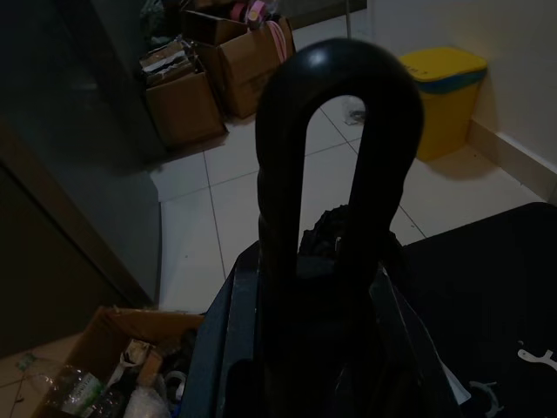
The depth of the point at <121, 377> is 62 centimeters.
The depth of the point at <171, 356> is 63 centimeters.
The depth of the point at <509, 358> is 58 centimeters.
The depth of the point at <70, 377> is 54 centimeters.
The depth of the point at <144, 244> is 86 centimeters.
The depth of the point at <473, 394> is 55 centimeters.
